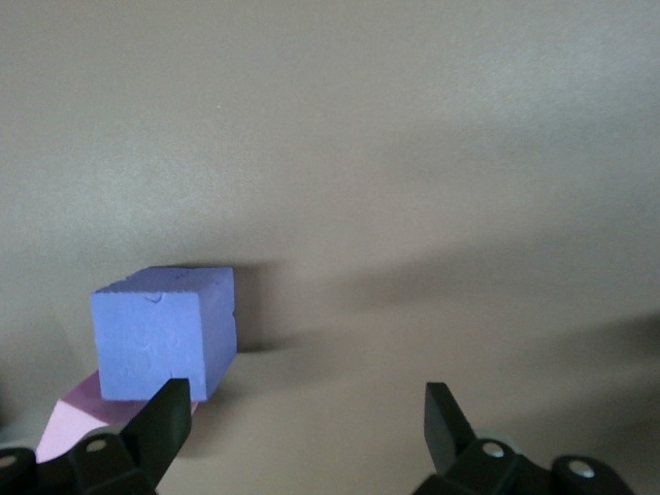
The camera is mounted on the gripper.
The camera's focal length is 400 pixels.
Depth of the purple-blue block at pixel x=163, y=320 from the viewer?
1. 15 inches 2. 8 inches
2.
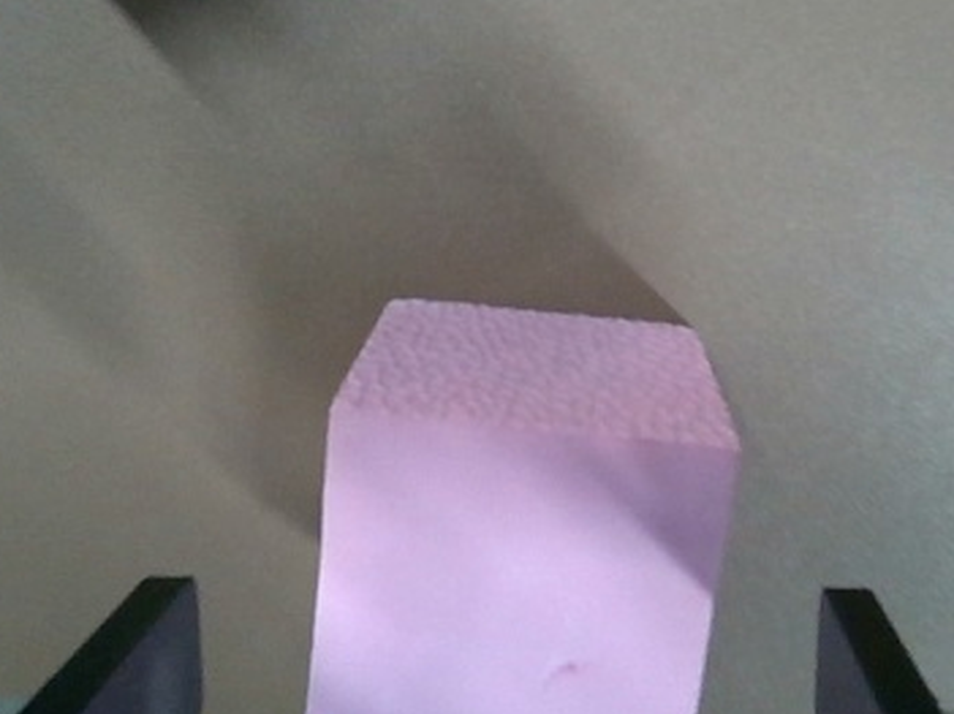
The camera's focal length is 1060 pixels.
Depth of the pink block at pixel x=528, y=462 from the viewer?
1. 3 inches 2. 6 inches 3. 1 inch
2.
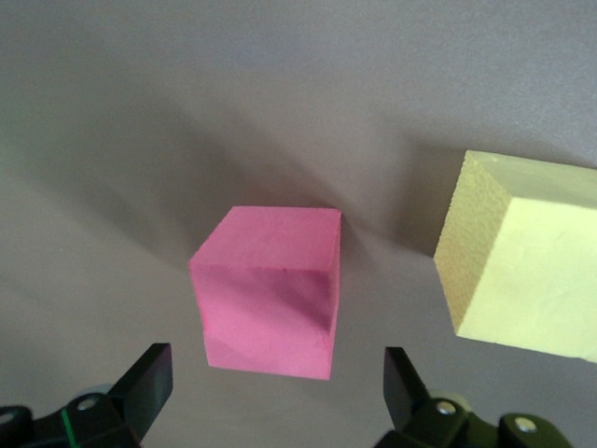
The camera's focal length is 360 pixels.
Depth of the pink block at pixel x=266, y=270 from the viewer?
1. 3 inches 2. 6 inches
2.
